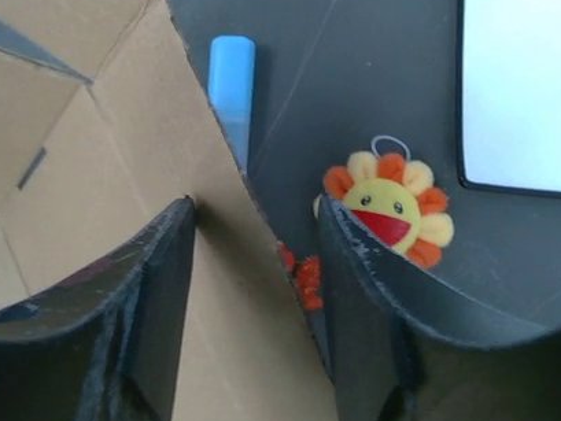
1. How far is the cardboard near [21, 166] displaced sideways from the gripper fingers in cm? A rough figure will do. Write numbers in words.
Left: eleven centimetres
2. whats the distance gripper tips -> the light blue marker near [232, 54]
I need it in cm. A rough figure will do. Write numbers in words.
Fifteen centimetres
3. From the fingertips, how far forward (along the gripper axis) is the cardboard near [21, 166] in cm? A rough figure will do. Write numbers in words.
Seven centimetres
